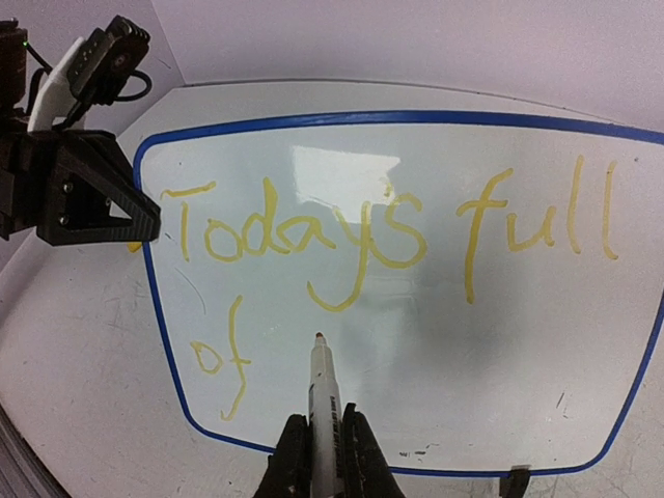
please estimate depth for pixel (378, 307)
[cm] Approximately 16.9 centimeters.
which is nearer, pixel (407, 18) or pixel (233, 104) Looks like pixel (407, 18).
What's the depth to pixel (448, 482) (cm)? Close to 20.6 centimeters.
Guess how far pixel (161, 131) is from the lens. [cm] The camera is 62.5 centimeters from pixel (161, 131).
